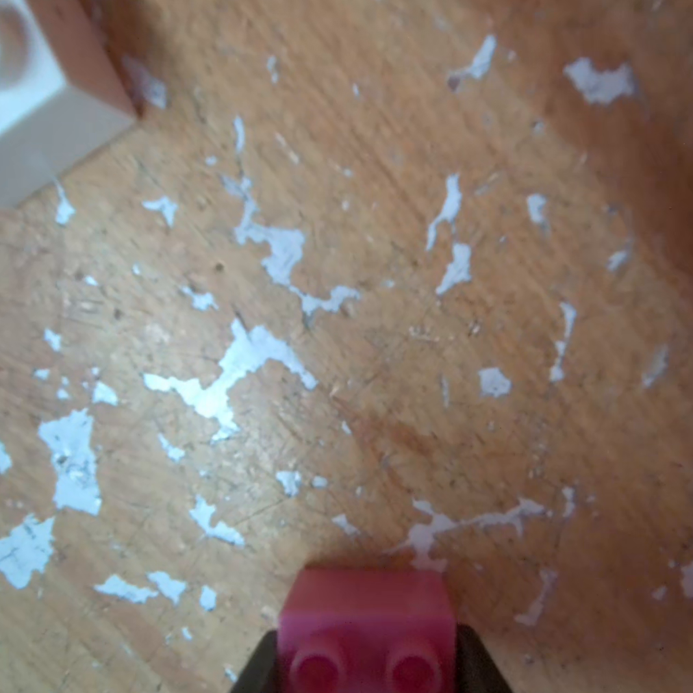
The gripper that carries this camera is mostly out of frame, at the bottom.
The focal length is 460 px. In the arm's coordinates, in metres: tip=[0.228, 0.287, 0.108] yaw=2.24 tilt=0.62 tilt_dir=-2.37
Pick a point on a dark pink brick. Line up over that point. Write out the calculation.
Dark pink brick: pixel (368, 687)
Going straight down, the gripper lands at: (370, 653)
Offset right in the picture: about 0.000 m
Offset up in the picture: about -0.001 m
Picture right, in the arm's axes = (cos(yaw), sin(yaw)) = (cos(2.24), sin(2.24)) = (-0.620, 0.784)
Picture up, in the arm's axes = (-sin(yaw), cos(yaw)) = (-0.784, -0.620)
Move = offset right * picture right + offset up * picture up = 0.000 * (-0.620, 0.784) + (-0.001) * (-0.784, -0.620) = (0.001, 0.001) m
New position = tip + move = (0.228, 0.287) + (0.001, 0.001) = (0.229, 0.288) m
Distance to move = sqrt(0.001^2 + 0.001^2) = 0.001 m
Lined up to begin with (within 0.02 m)? 0.001 < 0.02, so yes
